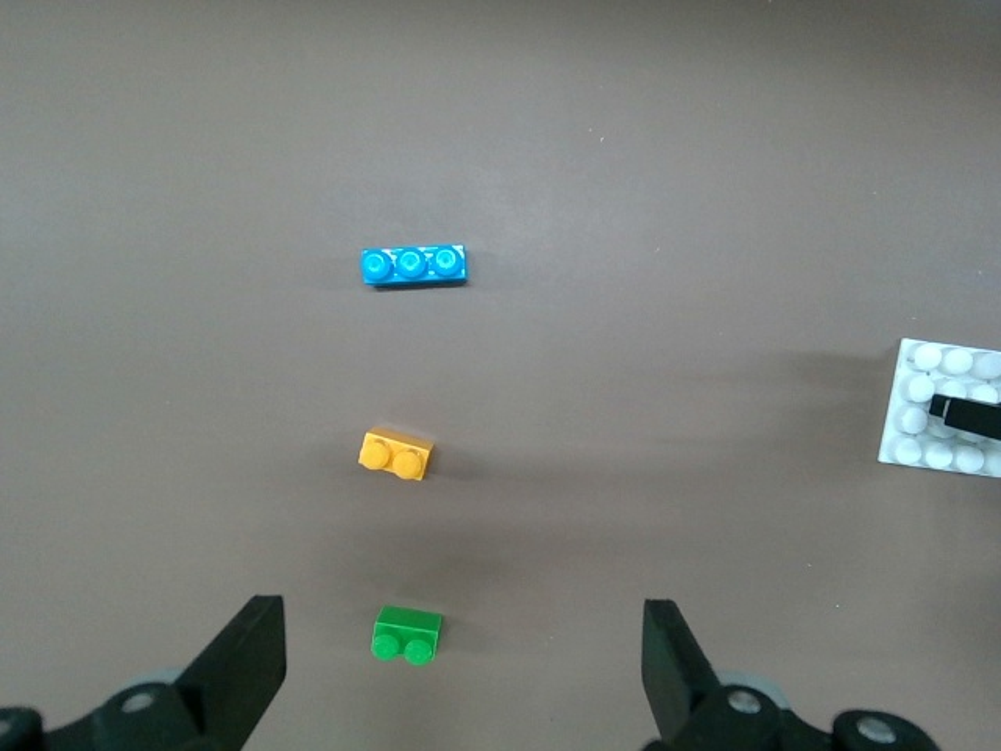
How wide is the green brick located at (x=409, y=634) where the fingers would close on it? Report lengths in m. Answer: 0.065 m
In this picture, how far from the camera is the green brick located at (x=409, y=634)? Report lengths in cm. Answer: 58.7 cm
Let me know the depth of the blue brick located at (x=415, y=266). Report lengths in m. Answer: 0.543 m
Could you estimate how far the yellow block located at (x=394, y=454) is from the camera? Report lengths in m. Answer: 0.566 m
